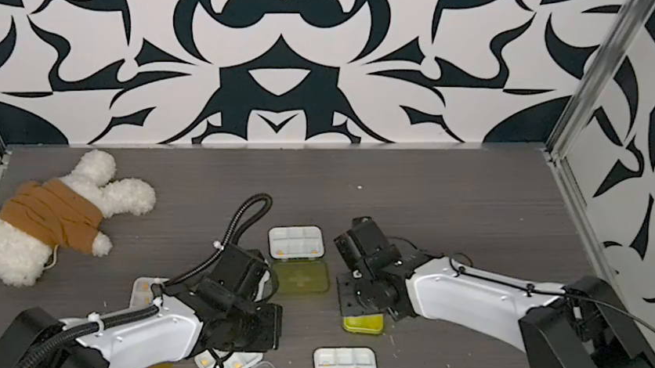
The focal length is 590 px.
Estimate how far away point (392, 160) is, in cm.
125.7
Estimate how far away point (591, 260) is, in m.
1.100
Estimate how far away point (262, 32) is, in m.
1.068
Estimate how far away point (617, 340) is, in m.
0.517
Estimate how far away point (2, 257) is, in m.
0.974
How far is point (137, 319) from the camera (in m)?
0.587
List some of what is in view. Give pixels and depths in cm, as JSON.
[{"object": "white plush bunny toy", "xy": [16, 243], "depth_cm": 97.6}]
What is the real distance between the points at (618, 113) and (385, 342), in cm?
62.1
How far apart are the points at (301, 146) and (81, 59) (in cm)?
47.7
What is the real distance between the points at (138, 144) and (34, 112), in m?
0.217
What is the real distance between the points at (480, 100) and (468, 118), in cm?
5.0
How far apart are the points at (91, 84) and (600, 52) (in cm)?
95.7
